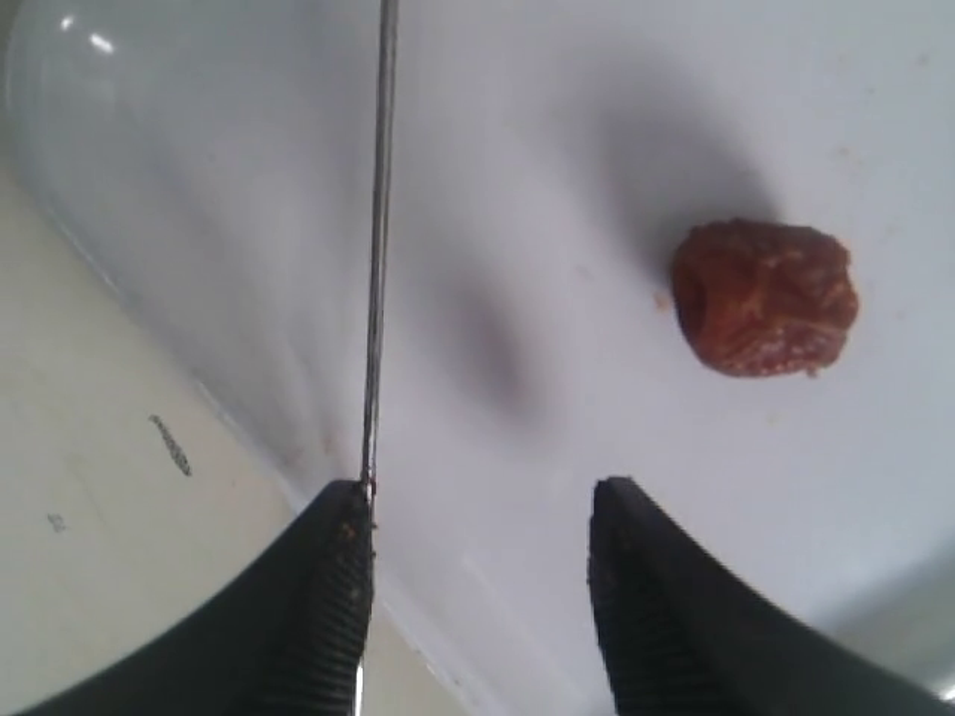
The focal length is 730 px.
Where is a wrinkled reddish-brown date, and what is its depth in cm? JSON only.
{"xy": [767, 302], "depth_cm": 10.3}
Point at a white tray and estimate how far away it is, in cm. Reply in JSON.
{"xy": [194, 134], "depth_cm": 13.0}
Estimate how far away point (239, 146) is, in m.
0.130
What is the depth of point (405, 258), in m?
0.132
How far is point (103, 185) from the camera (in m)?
0.133
